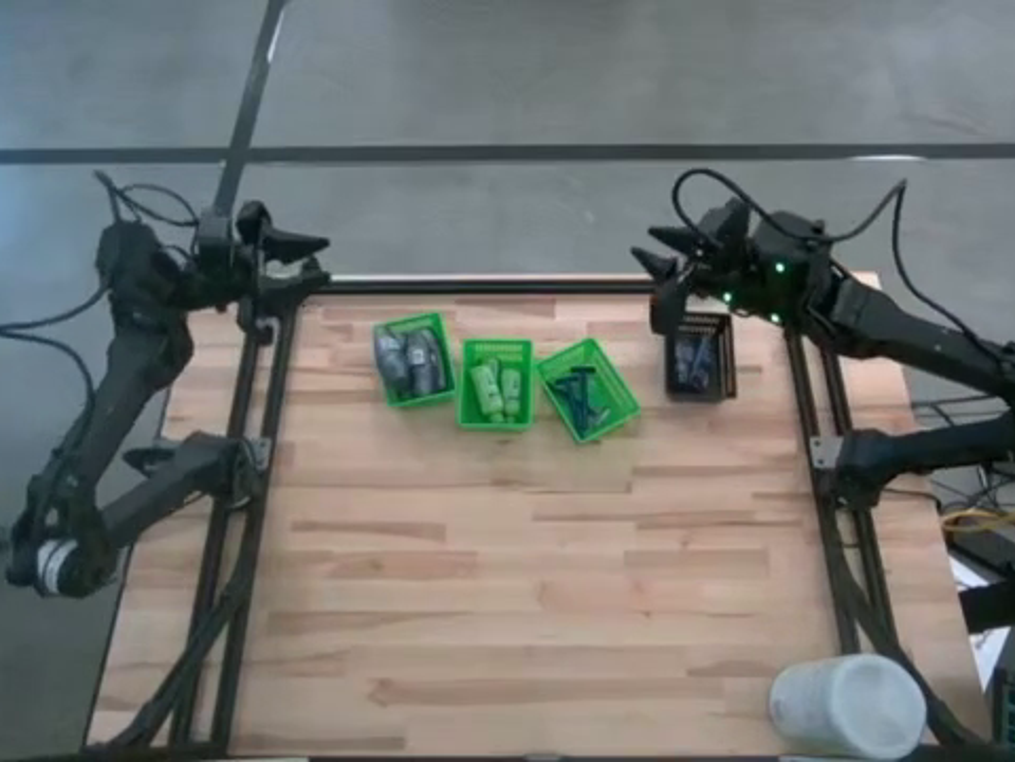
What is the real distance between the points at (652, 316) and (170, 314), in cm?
53.2
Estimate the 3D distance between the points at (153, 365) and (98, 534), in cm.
18.3
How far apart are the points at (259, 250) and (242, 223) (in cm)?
3.6
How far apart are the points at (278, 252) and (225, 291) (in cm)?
8.1
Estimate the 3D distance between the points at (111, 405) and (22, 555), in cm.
17.1
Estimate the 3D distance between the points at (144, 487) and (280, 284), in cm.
31.5
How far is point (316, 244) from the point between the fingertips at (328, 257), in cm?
2.8
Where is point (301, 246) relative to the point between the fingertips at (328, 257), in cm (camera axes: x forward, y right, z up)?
1.5, -3.7, 1.5
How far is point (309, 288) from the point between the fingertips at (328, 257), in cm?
4.5
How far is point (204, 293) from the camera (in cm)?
76.4
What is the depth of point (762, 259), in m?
0.686
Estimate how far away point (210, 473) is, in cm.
89.8
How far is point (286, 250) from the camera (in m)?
0.807
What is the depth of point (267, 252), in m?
0.808
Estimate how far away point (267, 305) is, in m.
0.746
